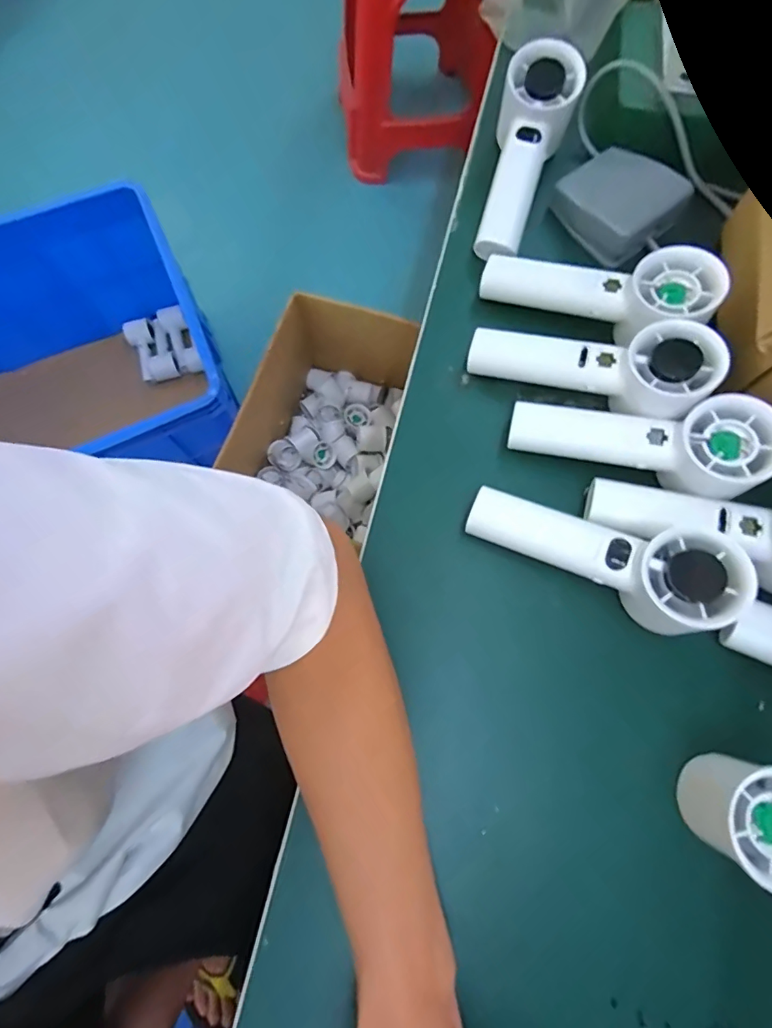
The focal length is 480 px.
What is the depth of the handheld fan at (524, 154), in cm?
38.0
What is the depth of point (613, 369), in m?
0.315
